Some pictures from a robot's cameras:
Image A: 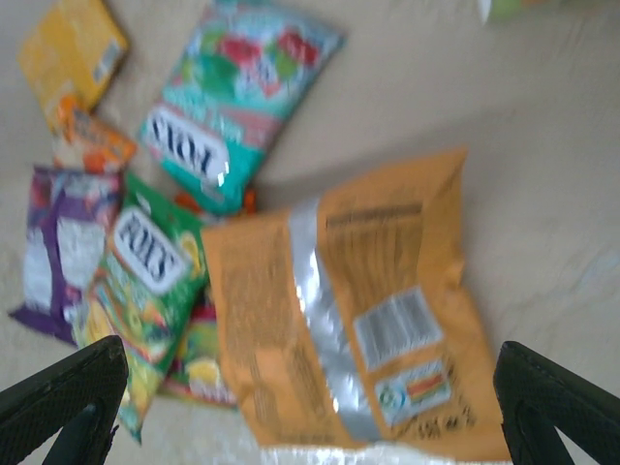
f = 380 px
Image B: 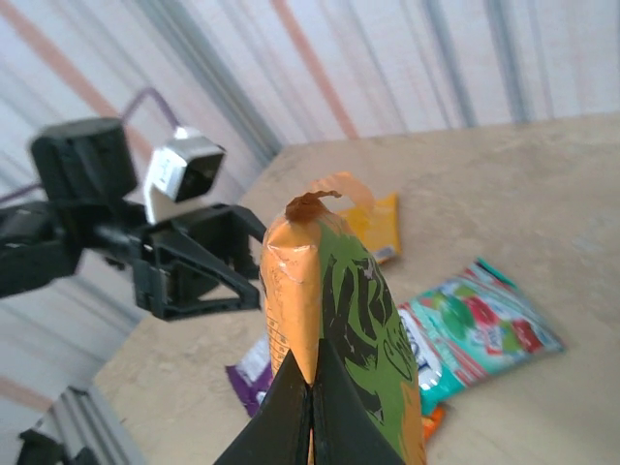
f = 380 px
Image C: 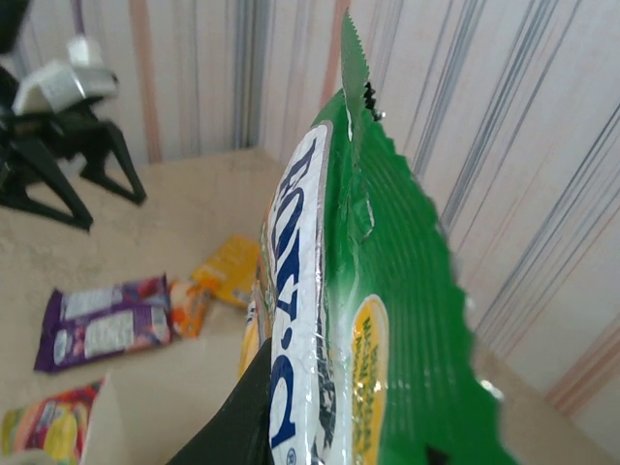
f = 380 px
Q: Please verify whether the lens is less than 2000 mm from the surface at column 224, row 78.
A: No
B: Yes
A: B
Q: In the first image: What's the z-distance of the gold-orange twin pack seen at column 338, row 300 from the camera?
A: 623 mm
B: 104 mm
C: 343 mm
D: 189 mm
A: D
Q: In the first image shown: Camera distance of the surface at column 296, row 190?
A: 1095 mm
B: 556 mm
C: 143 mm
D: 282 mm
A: D
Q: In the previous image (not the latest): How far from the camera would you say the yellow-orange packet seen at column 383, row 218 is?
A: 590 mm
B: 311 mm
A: A
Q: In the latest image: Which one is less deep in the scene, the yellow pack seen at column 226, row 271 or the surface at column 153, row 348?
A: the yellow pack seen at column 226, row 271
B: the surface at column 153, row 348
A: B
